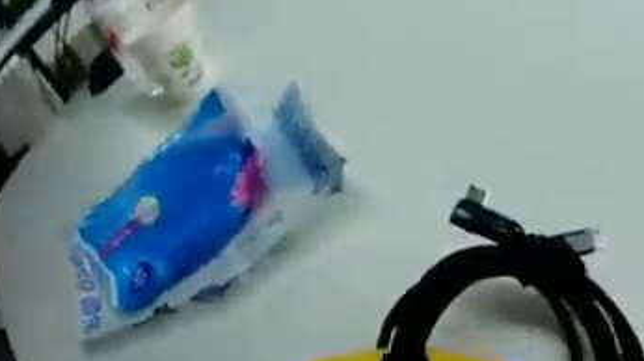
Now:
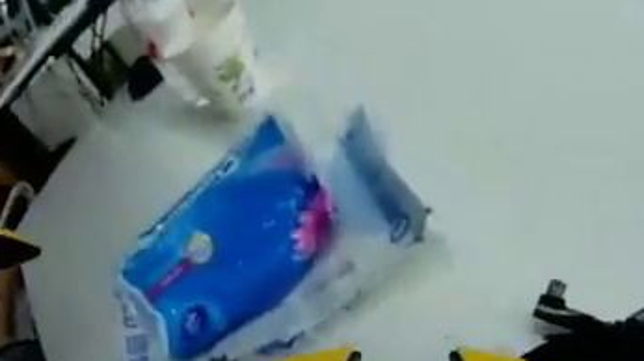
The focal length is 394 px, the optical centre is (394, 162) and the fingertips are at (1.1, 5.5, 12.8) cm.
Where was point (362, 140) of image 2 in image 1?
[293, 109]
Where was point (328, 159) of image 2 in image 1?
[263, 128]
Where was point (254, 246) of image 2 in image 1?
[196, 205]
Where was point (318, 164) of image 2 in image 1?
[253, 131]
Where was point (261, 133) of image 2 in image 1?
[205, 104]
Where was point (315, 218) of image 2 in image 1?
[249, 177]
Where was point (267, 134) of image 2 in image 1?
[210, 106]
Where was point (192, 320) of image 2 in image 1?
[139, 275]
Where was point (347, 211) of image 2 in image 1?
[277, 170]
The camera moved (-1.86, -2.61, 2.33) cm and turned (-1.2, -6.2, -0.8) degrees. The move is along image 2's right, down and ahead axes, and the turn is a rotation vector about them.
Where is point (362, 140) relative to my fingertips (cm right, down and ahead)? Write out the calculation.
In image 1: (293, 109)
Lens distortion: small
With the camera's turn undone = (293, 109) rotated by (1.2, 6.2, 0.8) degrees = (338, 101)
Parallax in y = 101 - 140 = -39 px
Pixels from centre = 101 - 162 = -61 px
Depth = (focal length · move down - pixels from centre · move ahead) / parallax = (394 · (-2.61) - (-61) · 2.33) / (-39) = (-1028.34 - (-142.13)) / (-39) = -886.21 / (-39) = 22.7 cm
Right of the camera = (x - centre x) · depth / focal length = (362 - 394) · 22.7 / 394 = -1.8 cm
Down from the camera = (y - centre y) · depth / focal length = (140 - 162) · 22.7 / 394 = -1.3 cm
From the fingertips = (right, down, depth) - fingertips = (-1.8, -1.3, 22.7) - (1.1, 5.5, 12.8) = (-2.9, -6.8, 9.9) cm
Between the fingers? no
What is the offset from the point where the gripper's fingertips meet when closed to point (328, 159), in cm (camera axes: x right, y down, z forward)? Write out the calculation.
In image 1: (263, 128)
Lens distortion: small
With the camera's turn undone = (263, 128) rotated by (1.2, 6.2, 0.8) degrees = (309, 119)
Parallax in y = 119 - 159 = -40 px
Pixels from centre = 119 - 162 = -43 px
Depth = (focal length · move down - pixels from centre · move ahead) / parallax = (394 · (-2.61) - (-43) · 2.33) / (-40) = (-1028.34 - (-100.19)) / (-40) = -928.15 / (-40) = 23.2 cm
Right of the camera = (x - centre x) · depth / focal length = (328 - 394) · 23.2 / 394 = -3.9 cm
Down from the camera = (y - centre y) · depth / focal length = (159 - 162) · 23.2 / 394 = -0.2 cm
From the fingertips = (right, down, depth) - fingertips = (-3.9, -0.2, 23.2) - (1.1, 5.5, 12.8) = (-5.0, -5.7, 10.4) cm
Between the fingers? no
